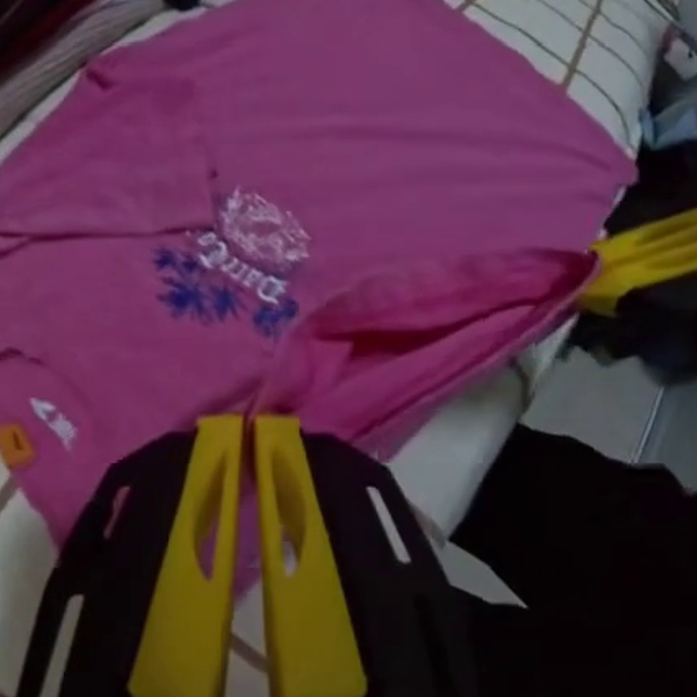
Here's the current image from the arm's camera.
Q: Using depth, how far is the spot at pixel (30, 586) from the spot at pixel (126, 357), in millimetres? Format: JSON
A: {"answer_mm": 222}
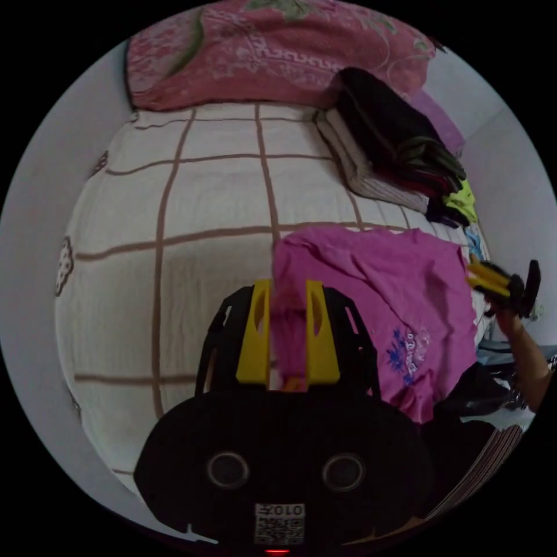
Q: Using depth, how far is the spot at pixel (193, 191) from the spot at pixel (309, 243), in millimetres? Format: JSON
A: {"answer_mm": 218}
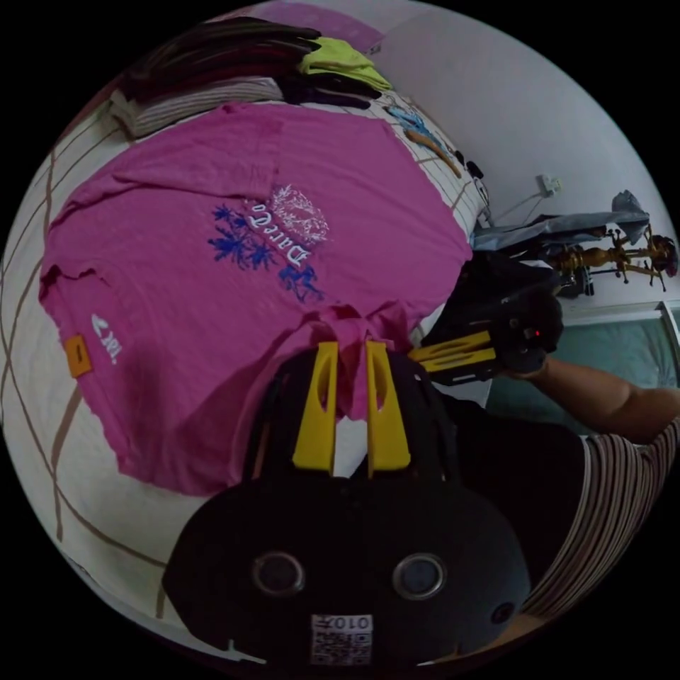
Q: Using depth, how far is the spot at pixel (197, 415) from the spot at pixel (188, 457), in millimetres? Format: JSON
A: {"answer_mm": 46}
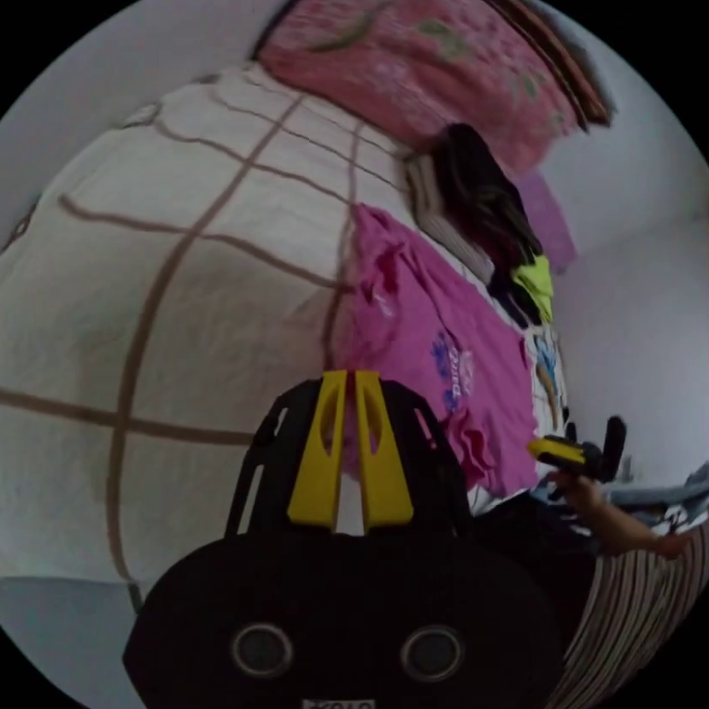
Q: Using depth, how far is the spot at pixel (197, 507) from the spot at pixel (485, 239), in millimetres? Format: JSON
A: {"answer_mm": 735}
